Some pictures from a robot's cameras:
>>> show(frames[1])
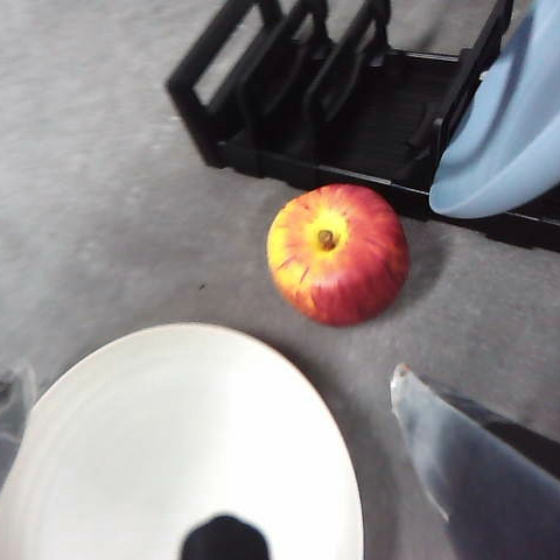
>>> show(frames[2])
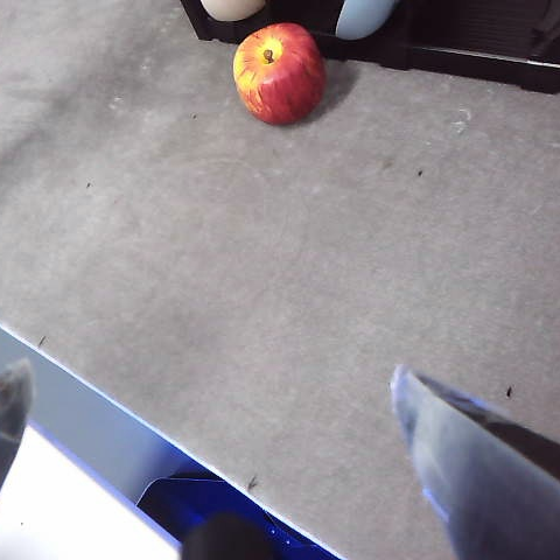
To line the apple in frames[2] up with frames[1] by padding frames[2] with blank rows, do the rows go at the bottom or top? Top.
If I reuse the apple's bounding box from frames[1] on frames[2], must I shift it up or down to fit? Up.
